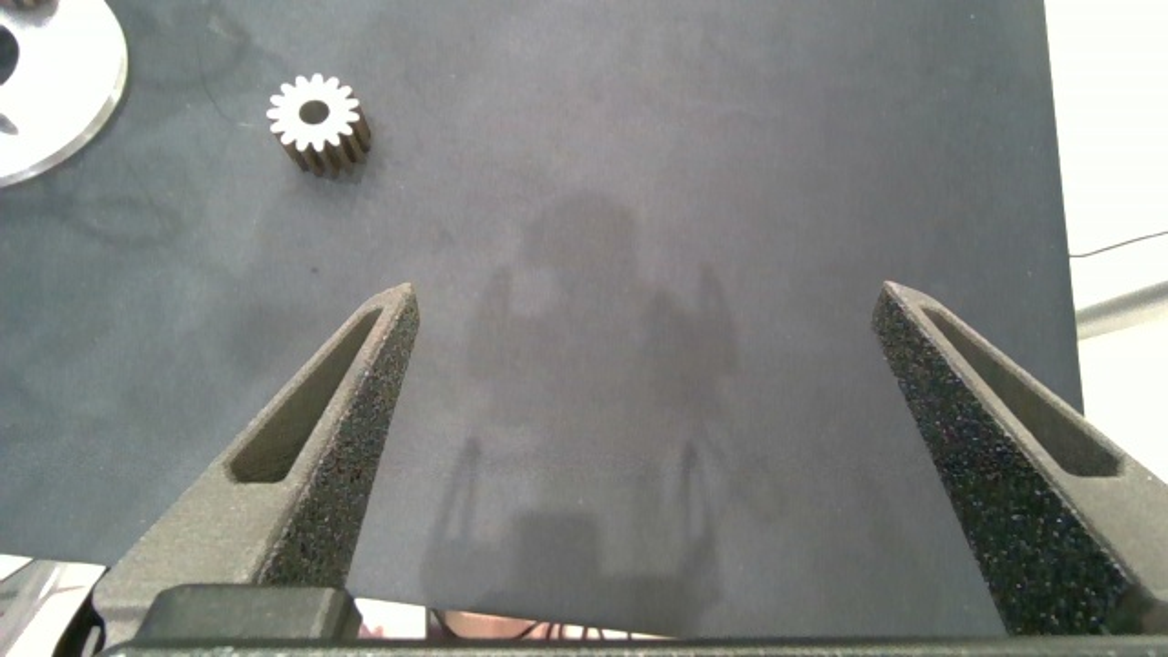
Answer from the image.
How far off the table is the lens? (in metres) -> 0.282 metres
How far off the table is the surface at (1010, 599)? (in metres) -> 0.199 metres
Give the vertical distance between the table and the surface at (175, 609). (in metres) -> 0.214 metres
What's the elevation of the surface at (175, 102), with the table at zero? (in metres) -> 0.000 metres
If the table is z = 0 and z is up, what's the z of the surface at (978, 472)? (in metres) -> 0.196 metres
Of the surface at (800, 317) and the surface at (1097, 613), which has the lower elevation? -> the surface at (800, 317)
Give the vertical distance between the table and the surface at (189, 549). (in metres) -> 0.206 metres
